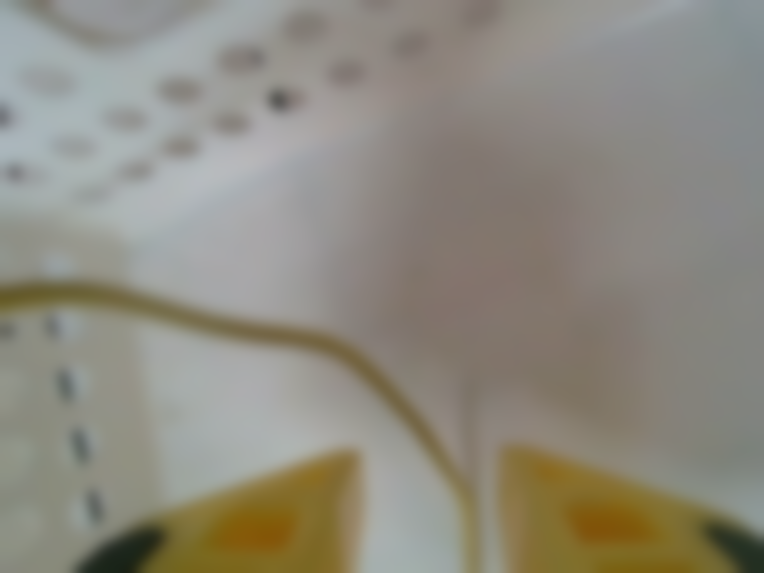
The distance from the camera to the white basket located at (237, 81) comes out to 0.102 metres.
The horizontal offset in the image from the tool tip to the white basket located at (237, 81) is 0.038 metres to the left.
